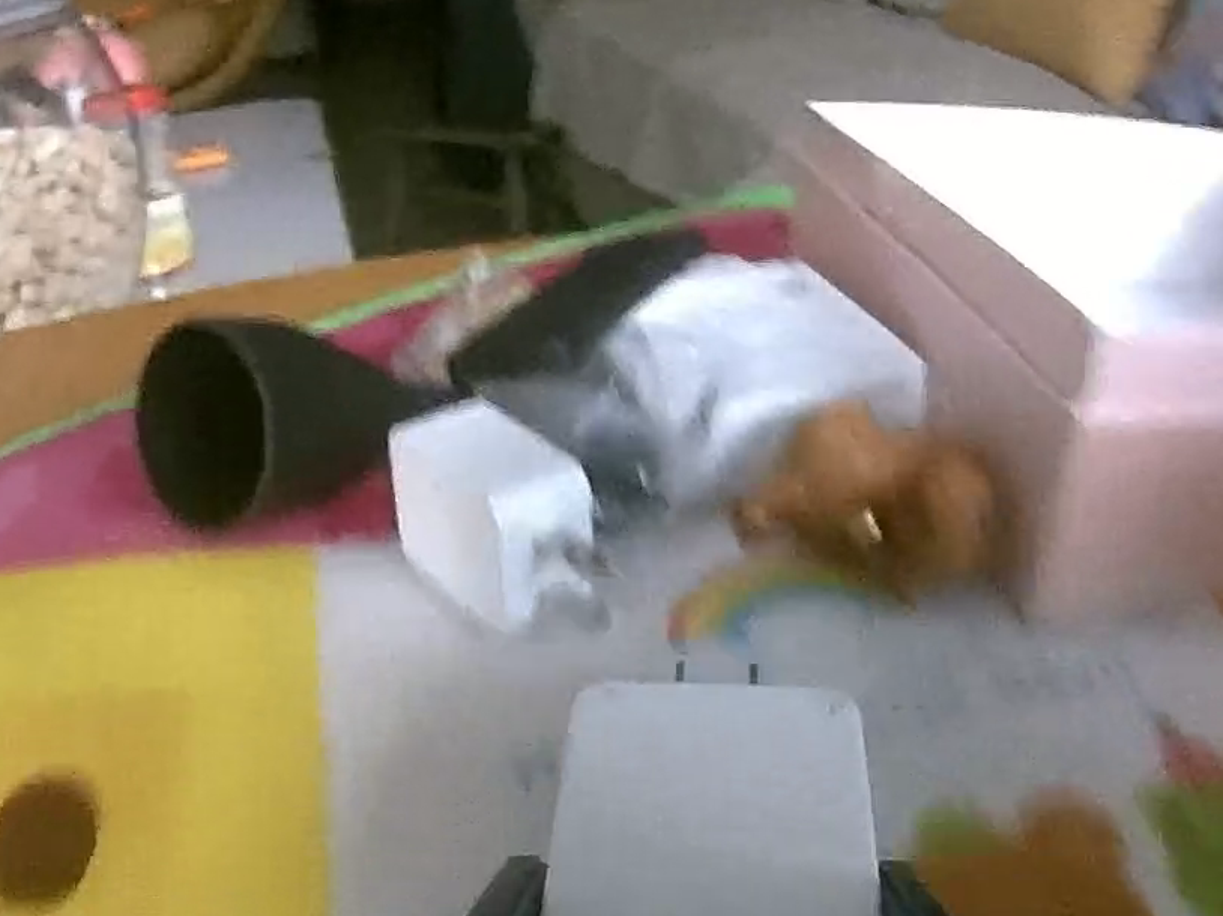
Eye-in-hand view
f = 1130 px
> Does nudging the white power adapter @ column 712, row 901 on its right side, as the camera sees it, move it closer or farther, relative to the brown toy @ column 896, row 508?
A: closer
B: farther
B
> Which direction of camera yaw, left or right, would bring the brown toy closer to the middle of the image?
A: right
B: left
A
